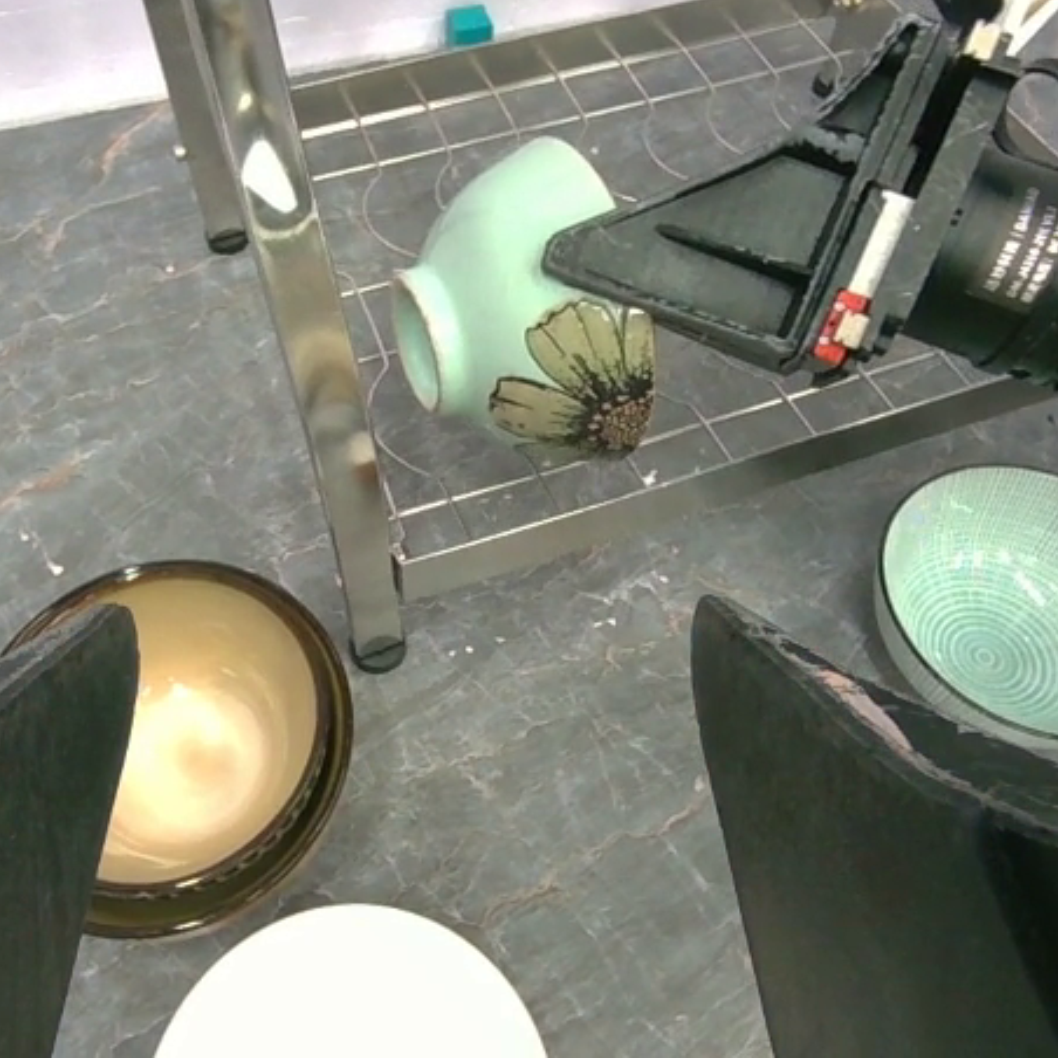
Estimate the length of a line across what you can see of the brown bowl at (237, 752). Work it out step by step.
Real size ~ 12.2 cm
Edges: (149, 565), (246, 907)
Apparent size = sqrt((246 - 149)**2 + (907 - 565)**2) = 355 px
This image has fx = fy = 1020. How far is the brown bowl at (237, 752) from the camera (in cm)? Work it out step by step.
Depth = focal length * real size / apparent size = 1020 * 12.2 / 355 = 35.1 cm
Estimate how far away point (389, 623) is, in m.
0.392
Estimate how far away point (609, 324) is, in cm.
31.8
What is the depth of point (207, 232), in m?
0.554
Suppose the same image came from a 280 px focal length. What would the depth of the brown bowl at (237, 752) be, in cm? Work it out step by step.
Depth = focal length * real size / apparent size = 280 * 12.2 / 355 = 9.6 cm
